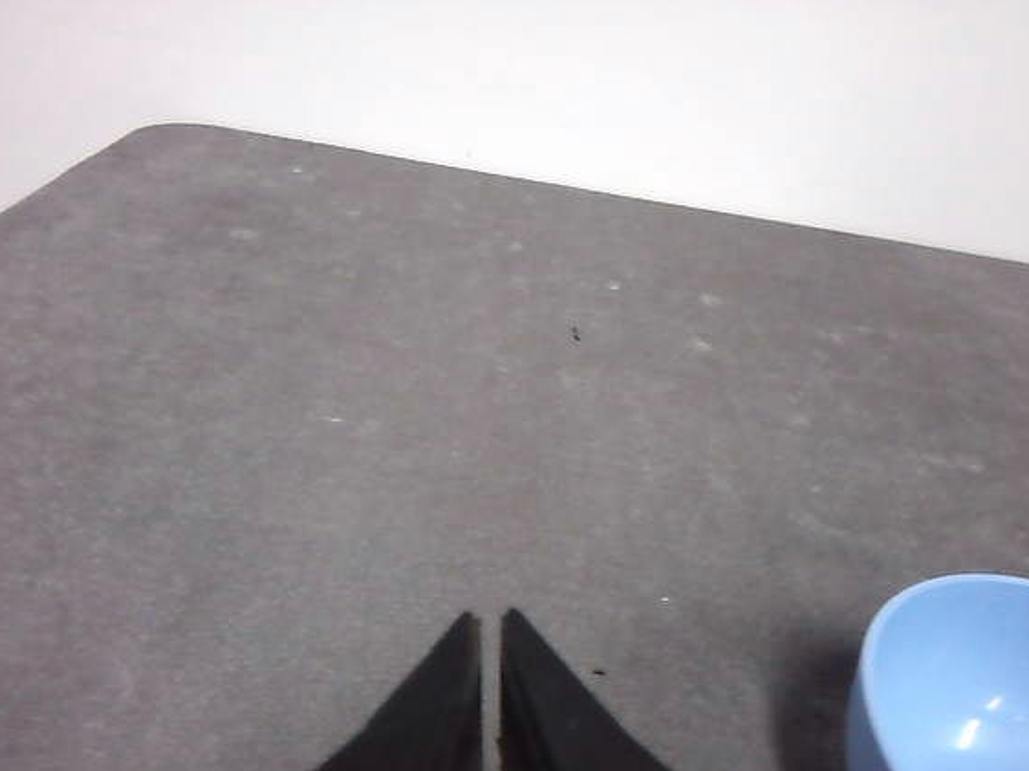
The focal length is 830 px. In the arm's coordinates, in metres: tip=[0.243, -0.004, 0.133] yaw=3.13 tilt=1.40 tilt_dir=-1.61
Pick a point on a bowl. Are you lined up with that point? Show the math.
Bowl: pixel (974, 729)
Where the gripper would land if it went straight down: below the image
Error right in the image ≈ 0.168 m
Error up in the image ≈ 0.089 m
Image right, in the arm's axes = (cos(yaw), sin(yaw)) = (cos(3.13), sin(3.13)) = (-1.000, 0.012)
Image up, in the arm's axes = (-sin(yaw), cos(yaw)) = (-0.012, -1.000)
Move = error right * image right + error up * image up = 0.168 * (-1.000, 0.012) + 0.089 * (-0.012, -1.000) = (-0.169, -0.087) m
New position = tip + move = (0.243, -0.004) + (-0.169, -0.087) = (0.074, -0.091) m
Distance to move = sqrt((-0.169)^2 + (-0.087)^2) = 0.190 m
Lined up (within 0.02 m)? 0.190 >= 0.02, so no
